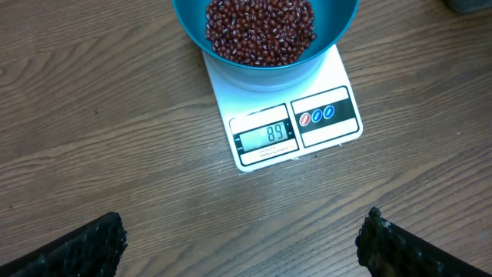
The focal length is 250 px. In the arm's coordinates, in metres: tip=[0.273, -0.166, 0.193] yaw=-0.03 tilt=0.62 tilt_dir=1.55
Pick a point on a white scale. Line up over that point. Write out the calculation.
White scale: pixel (286, 122)
Spot straight below the gripper: (246, 194)
Gap right in the image ≈ 0.044 m
Gap up in the image ≈ 0.081 m
Image right, in the arm's axes = (cos(yaw), sin(yaw)) = (cos(-0.03), sin(-0.03)) = (1.000, -0.030)
Image up, in the arm's axes = (-sin(yaw), cos(yaw)) = (0.030, 1.000)
Move = gap right * image right + gap up * image up = 0.044 * (1.000, -0.030) + 0.081 * (0.030, 1.000) = (0.046, 0.080) m
Target = tip + move = (0.273, -0.166) + (0.046, 0.080) = (0.319, -0.086) m
Distance to move = sqrt(0.046^2 + 0.080^2) = 0.092 m
Lined up before moving (within 0.02 m)? 0.092 >= 0.02, so no
